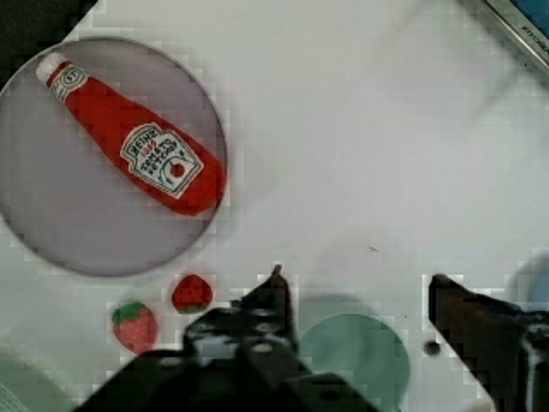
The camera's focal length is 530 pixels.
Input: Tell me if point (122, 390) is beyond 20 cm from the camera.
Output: Nope.
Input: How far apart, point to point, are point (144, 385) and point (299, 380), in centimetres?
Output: 2.7
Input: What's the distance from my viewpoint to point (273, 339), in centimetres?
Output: 11.3
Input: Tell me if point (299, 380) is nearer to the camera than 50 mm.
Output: Nope.
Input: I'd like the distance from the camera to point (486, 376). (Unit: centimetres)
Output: 13.8
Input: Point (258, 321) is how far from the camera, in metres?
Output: 0.122
